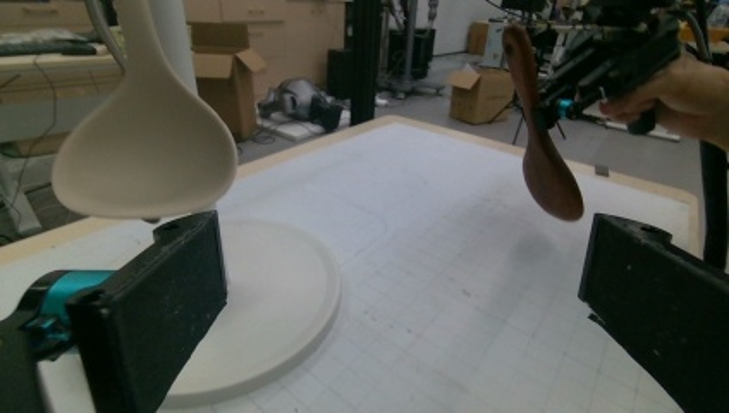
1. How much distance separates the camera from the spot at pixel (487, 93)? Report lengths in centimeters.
The camera is 282.8 centimeters from the spot at pixel (487, 93).
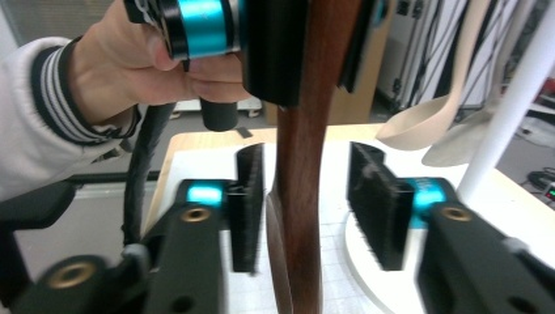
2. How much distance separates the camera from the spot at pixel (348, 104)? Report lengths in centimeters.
The camera is 190.5 centimeters from the spot at pixel (348, 104).
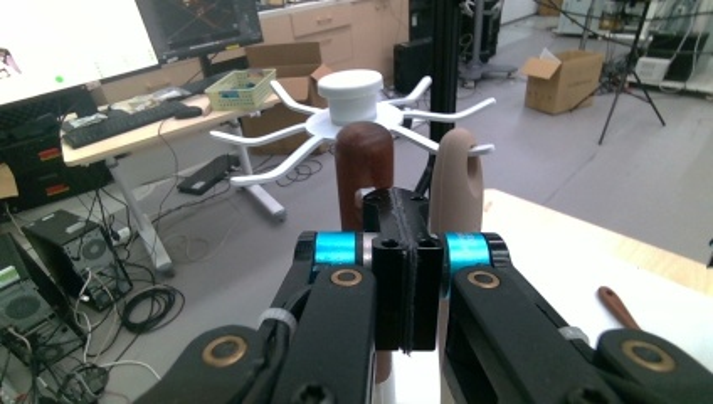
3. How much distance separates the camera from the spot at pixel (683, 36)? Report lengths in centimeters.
The camera is 270.2 centimeters from the spot at pixel (683, 36).
